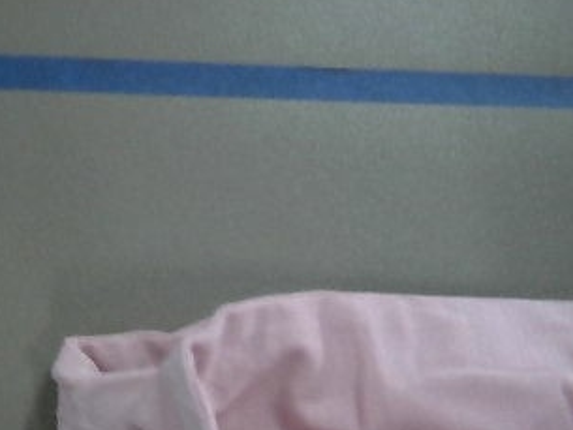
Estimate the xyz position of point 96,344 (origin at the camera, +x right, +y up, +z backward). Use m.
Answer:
(-0.045, -0.030, -0.202)

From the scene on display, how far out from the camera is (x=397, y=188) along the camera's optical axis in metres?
0.23

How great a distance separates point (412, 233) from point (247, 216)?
0.04m

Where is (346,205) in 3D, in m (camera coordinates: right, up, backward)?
(0.015, 0.002, -0.230)

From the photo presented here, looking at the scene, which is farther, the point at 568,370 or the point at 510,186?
the point at 510,186

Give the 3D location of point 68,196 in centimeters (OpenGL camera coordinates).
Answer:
(-5.4, 0.5, -21.5)

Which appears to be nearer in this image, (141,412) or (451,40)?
(141,412)

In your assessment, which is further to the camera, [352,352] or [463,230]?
[463,230]

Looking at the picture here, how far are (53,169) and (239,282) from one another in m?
0.06

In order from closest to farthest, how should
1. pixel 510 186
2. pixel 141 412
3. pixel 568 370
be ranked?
pixel 141 412 → pixel 568 370 → pixel 510 186

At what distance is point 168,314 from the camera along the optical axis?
209mm

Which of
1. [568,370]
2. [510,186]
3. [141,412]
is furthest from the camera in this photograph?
[510,186]

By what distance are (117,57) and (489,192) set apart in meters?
0.10

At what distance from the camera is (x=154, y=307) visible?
21.0 cm

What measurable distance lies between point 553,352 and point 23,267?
0.430 ft

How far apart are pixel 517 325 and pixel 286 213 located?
0.208ft

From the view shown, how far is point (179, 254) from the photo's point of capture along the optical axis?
216 millimetres

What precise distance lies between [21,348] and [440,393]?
0.10 m

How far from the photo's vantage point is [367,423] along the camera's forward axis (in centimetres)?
20.4

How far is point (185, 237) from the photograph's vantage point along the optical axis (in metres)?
0.22

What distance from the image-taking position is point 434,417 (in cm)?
20.8

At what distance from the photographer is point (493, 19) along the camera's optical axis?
259 millimetres

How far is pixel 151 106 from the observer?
0.23m
